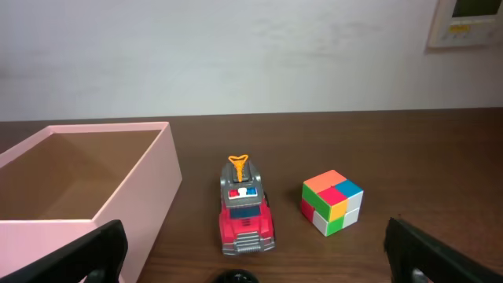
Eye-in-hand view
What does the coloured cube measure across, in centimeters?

Maybe 7.3 cm.

